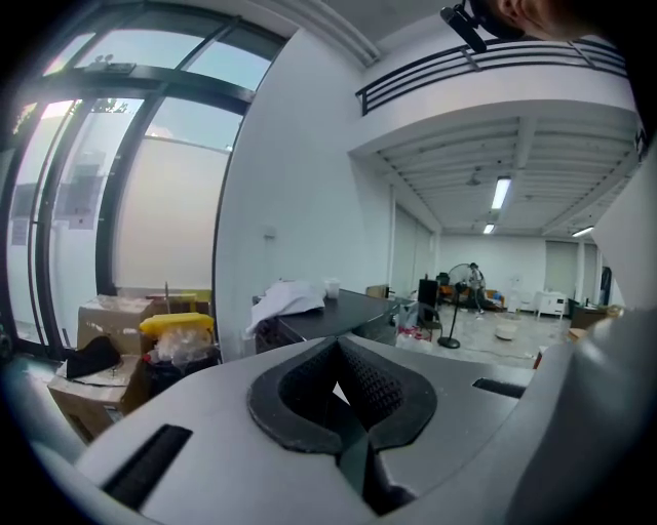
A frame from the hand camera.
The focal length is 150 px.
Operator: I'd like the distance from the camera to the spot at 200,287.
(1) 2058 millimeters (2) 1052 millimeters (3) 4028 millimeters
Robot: 2
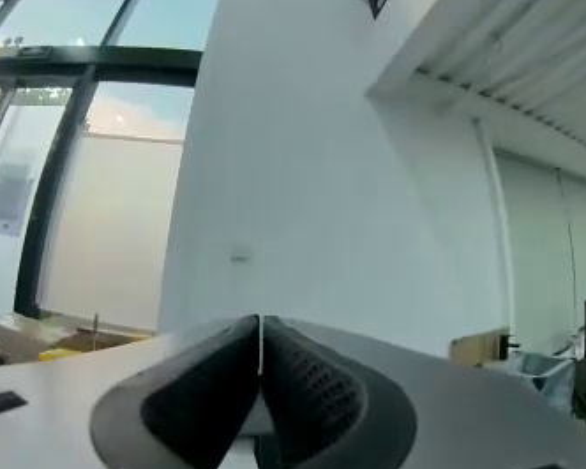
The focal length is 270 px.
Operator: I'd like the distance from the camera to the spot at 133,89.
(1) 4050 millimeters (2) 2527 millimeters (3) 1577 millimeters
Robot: 3
